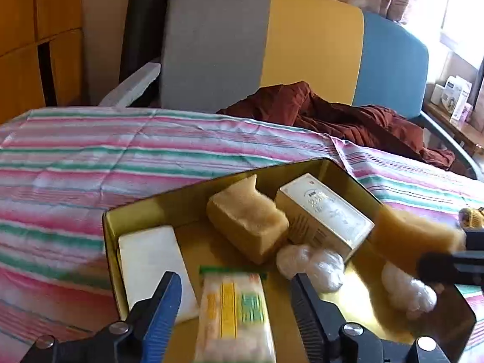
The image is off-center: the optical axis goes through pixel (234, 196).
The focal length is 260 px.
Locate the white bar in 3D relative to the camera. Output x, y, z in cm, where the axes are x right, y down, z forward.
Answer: (-7.3, 5.2, 21.9)
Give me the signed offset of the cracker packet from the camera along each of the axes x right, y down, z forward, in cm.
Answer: (0.0, 7.8, 16.8)
